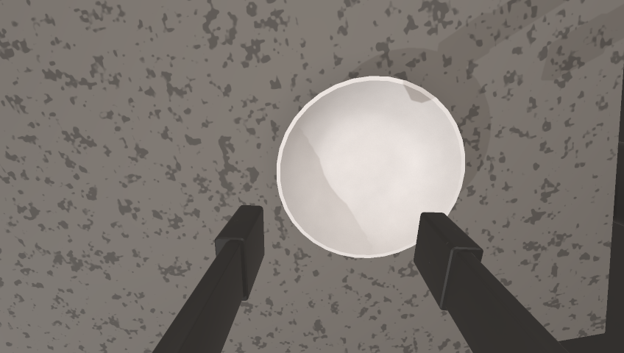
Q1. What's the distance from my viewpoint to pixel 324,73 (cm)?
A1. approximately 22.6 cm

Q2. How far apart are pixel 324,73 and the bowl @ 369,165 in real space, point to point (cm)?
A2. approximately 9.2 cm

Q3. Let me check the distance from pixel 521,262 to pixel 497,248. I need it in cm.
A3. approximately 3.2 cm

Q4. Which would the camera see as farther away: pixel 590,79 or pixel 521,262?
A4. pixel 521,262

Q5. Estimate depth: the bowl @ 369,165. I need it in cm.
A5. approximately 24.4 cm

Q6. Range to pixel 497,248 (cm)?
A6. approximately 27.1 cm

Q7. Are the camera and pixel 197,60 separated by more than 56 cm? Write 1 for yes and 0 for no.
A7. 0

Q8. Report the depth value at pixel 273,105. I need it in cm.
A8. approximately 23.4 cm

